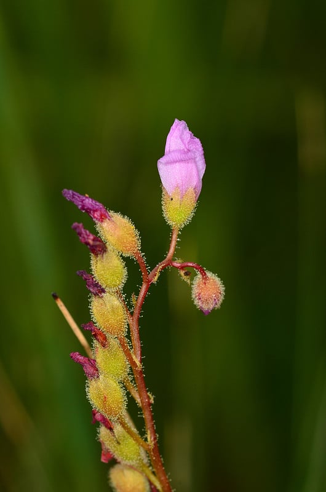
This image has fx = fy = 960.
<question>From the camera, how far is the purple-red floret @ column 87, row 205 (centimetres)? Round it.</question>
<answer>About 9 cm</answer>
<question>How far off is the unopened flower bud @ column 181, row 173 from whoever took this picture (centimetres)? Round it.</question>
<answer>About 9 cm</answer>
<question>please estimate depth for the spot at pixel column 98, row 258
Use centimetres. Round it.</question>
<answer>About 9 cm</answer>
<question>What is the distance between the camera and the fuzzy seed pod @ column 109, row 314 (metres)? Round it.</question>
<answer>About 0.09 m</answer>
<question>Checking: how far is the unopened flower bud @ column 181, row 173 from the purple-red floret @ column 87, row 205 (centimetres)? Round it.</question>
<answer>About 1 cm</answer>
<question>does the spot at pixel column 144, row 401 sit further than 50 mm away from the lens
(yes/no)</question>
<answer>Yes</answer>
